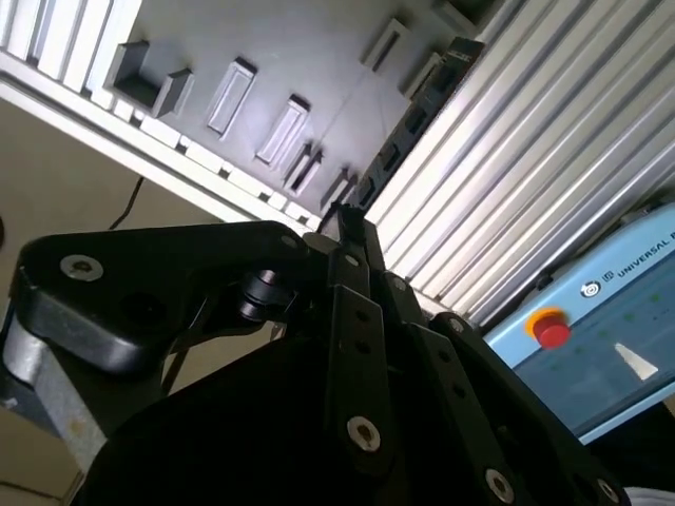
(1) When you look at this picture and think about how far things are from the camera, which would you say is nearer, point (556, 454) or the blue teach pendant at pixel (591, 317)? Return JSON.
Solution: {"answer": "point (556, 454)"}
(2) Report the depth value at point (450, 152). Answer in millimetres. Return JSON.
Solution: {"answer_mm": 348}
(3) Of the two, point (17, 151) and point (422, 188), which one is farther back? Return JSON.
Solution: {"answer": "point (17, 151)"}
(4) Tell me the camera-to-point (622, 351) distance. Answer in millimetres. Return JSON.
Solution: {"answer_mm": 417}
